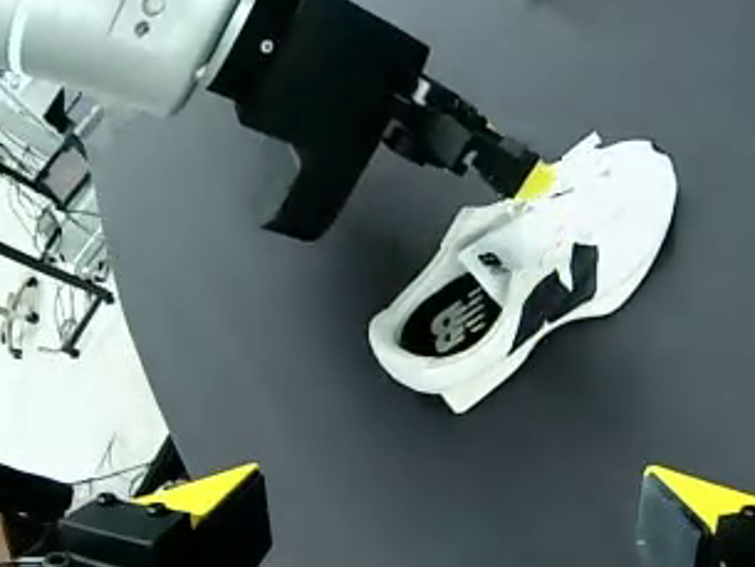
### If the shoe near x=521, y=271 were knocked straight sideways toward the farther of the photo's left and right edges, which edge would it head for, right or left?
left

### Poking the shoe so it moves toward the image's vertical centre line: right or left side?
right

